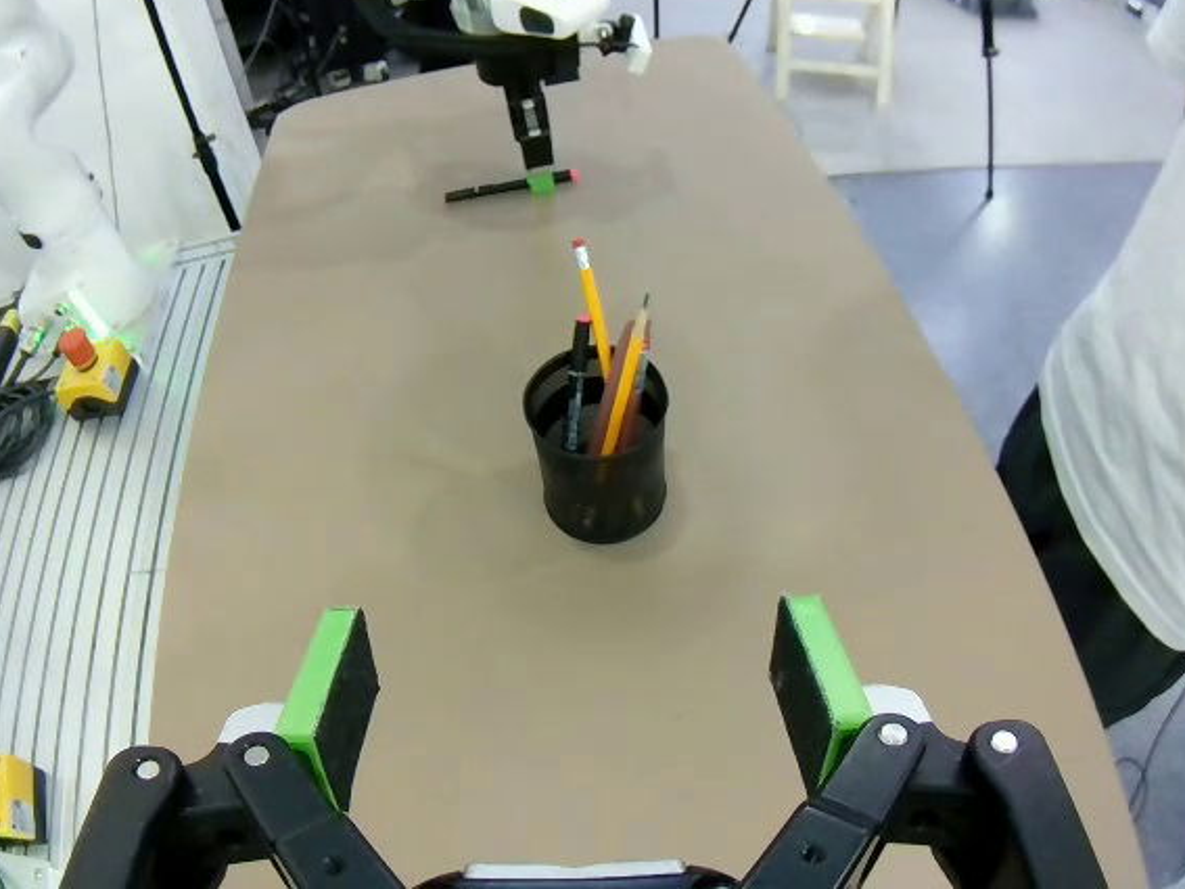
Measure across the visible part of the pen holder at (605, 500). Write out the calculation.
Real size ≈ 12.1 cm
Edges: (595, 350), (595, 542)
Size in pixels = 542 - 350 = 192 px
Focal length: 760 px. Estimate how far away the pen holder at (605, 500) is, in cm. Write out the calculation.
Depth = focal length × real size / size in pixels = 760 × 12.1 / 192 = 47.9 cm
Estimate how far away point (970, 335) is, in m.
1.78
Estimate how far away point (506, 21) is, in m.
0.55
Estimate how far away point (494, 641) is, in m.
0.45
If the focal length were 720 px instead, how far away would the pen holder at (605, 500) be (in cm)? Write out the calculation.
Depth = focal length × real size / size in pixels = 720 × 12.1 / 192 = 45.4 cm
